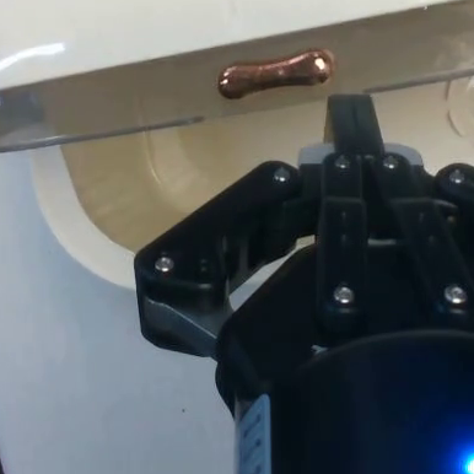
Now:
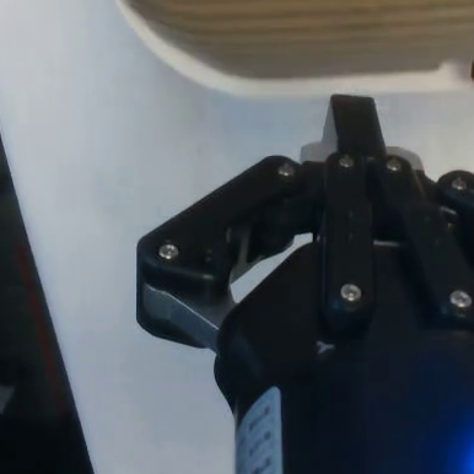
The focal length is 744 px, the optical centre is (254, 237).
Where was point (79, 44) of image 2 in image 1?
[29, 251]
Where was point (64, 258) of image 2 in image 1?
[18, 429]
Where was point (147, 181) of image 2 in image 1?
[88, 357]
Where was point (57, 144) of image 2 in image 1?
[12, 331]
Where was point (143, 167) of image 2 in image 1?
[83, 346]
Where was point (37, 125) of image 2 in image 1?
out of view
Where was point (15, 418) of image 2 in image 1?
out of view
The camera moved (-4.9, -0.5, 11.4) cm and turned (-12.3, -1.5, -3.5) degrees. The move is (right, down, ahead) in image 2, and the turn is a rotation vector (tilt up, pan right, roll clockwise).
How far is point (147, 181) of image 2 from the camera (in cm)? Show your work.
Same point in image 1: (88, 357)
Lens distortion: small
Without the rotation = (88, 357) rotated by (12.3, 1.5, 3.5) degrees = (108, 187)
Disparity in x = 108 - 147 = -39 px
Pixels from centre = 108 - 254 = -146 px
Depth = (focal length * move right - pixels from centre * move ahead) / disparity = (744 * (-4.9) - (-146) * 11.4) / (-39) = (-3645.6 - (-1664.4)) / (-39) = -1981.2 / (-39) = 50.8 cm
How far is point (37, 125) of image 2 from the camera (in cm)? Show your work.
Same point in image 1: out of view, so can't triangulate
Depth: about 51.9 cm
